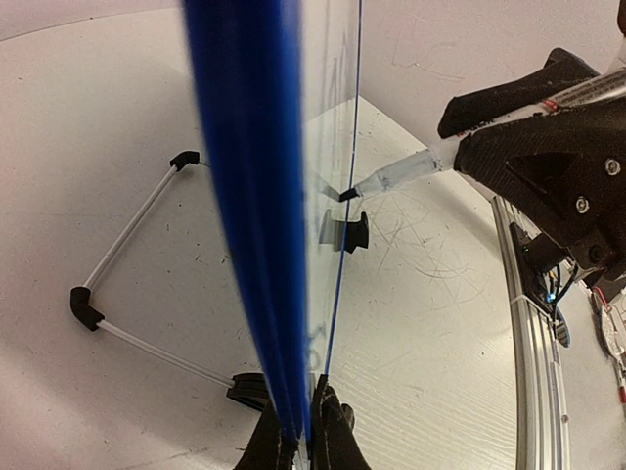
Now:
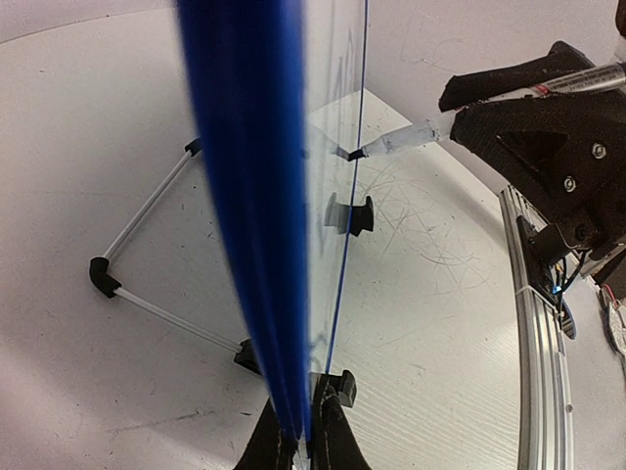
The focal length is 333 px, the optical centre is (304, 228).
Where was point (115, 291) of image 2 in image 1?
[98, 324]
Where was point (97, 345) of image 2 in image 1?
[82, 382]
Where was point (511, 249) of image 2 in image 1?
[504, 256]
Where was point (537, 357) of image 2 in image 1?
[533, 369]
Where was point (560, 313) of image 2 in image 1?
[555, 322]
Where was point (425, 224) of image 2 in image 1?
[420, 236]
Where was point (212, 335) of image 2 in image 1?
[203, 368]
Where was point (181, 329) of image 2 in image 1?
[169, 363]
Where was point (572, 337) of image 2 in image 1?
[566, 345]
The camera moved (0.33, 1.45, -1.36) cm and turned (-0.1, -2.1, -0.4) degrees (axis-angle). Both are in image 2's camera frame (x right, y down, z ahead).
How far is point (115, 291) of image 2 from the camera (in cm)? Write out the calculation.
Same point in image 1: (98, 324)
Lens distortion: too large to triangulate
Depth ≈ 17.1 cm
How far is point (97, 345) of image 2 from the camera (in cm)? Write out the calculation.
Same point in image 1: (82, 382)
Lens distortion: too large to triangulate
Depth ≈ 15.0 cm
